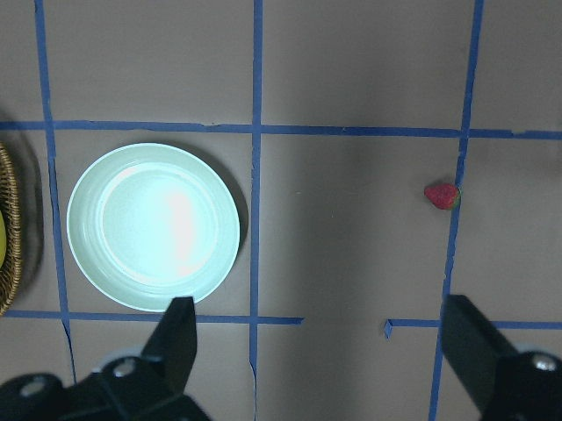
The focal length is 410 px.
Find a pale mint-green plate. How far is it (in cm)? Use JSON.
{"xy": [153, 224], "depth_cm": 48.9}
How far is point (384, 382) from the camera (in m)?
0.54
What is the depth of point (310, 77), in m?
0.46
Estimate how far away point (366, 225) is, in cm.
49.3
